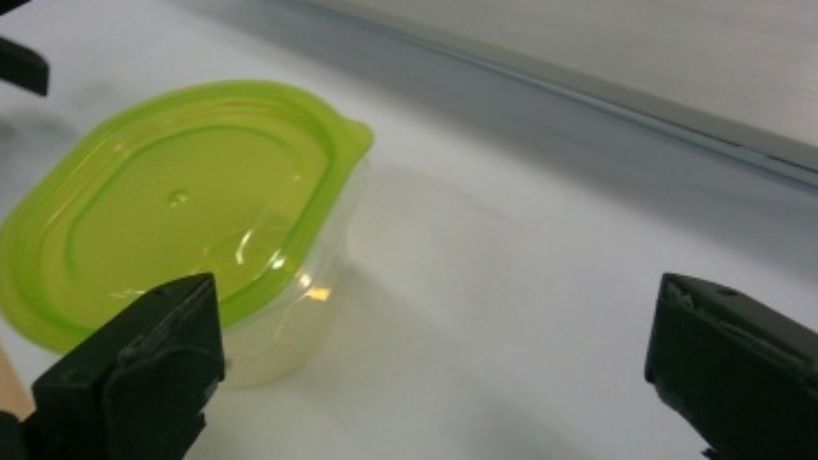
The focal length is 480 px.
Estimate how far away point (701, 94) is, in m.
0.191
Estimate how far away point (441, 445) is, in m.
0.146
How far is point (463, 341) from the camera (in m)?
0.165
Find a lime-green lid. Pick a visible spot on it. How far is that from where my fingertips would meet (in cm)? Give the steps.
Where the fingertips would meet: pixel (430, 303), depth ~ 11.2 cm
Lime-green lid: pixel (194, 187), depth ~ 15.7 cm
Forward = object depth - fingertip depth = 15.7 - 11.2 = 4.5 cm
Right of the fingertips ~ -7.3 cm
Down from the fingertips ~ -3.4 cm
Straight-line distance = sqrt(forward**2 + right**2 + down**2) = sqrt(4.5**2 + (-7.3)**2 + (-3.4)**2) = 9.2 cm
